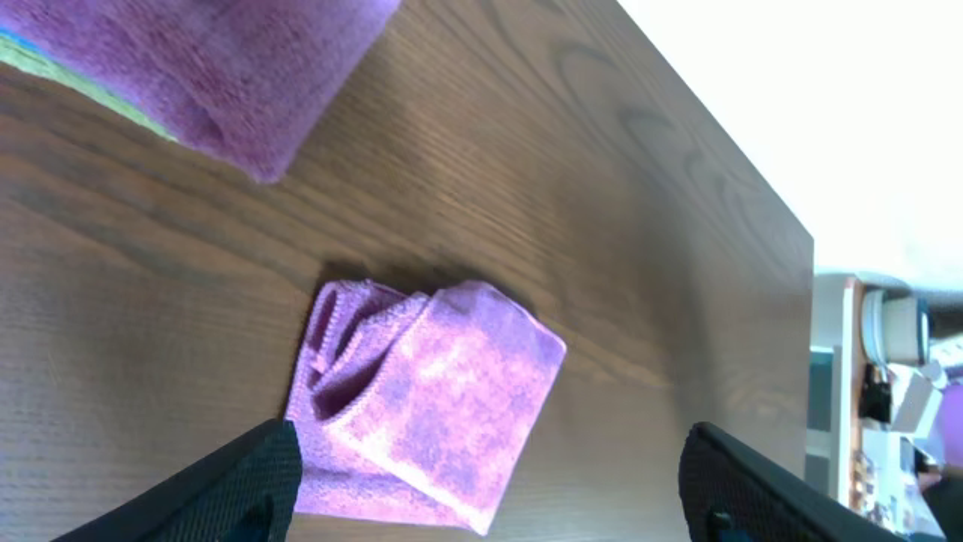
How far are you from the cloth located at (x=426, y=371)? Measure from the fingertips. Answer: My estimate: 162mm.
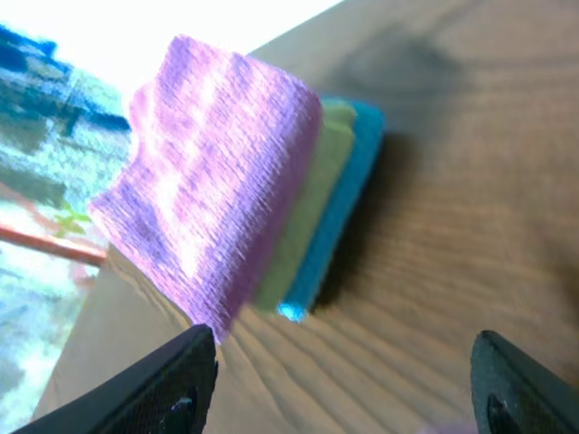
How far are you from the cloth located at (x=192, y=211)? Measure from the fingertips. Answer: My estimate: 124mm.
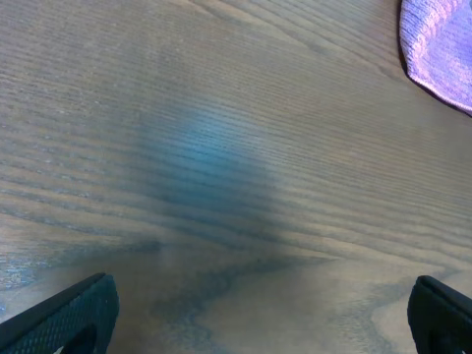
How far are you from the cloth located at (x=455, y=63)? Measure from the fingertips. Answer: My estimate: 378mm.
